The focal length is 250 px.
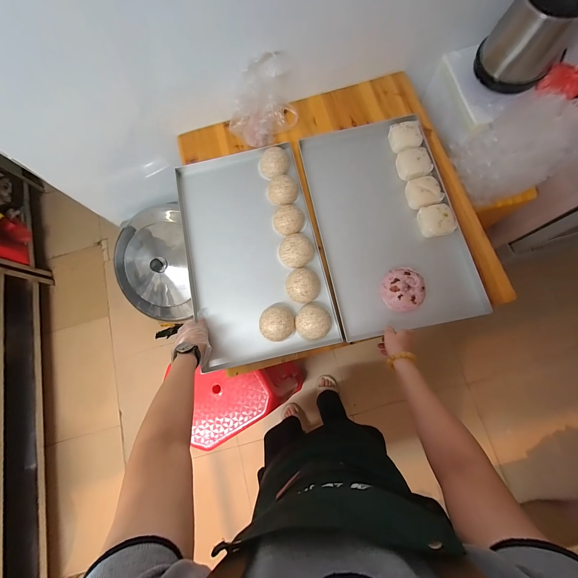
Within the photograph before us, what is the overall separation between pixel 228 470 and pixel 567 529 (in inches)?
57.90

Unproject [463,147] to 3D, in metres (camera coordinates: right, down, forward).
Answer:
(0.552, -0.447, 0.786)

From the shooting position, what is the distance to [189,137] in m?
0.788

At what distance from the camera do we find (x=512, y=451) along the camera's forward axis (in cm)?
117.2

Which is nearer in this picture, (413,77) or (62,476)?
(413,77)

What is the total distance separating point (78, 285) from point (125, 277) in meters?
0.787

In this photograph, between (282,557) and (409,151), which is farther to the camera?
(409,151)

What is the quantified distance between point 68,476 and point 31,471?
0.190 metres

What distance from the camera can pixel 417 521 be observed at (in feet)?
0.822

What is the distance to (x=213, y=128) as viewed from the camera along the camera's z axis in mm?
774

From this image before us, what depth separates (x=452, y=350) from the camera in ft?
4.324

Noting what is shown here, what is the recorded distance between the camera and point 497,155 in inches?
26.85

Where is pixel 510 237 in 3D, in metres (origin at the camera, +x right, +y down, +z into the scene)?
(0.931, -0.217, 1.043)

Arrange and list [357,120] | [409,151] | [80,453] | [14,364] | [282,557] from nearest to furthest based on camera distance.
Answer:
1. [282,557]
2. [409,151]
3. [357,120]
4. [14,364]
5. [80,453]

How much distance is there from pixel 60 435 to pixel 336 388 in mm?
1548

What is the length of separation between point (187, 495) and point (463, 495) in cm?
35.1

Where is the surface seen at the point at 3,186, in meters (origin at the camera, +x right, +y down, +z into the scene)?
(-1.652, -0.593, 1.436)

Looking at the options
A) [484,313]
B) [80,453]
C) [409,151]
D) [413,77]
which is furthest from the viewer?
[80,453]

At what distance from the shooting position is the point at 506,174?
71.2 cm

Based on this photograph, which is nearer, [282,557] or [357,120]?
[282,557]

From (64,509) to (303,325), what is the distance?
5.621ft

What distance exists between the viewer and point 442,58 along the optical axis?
0.793m

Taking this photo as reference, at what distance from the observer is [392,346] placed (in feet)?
1.797
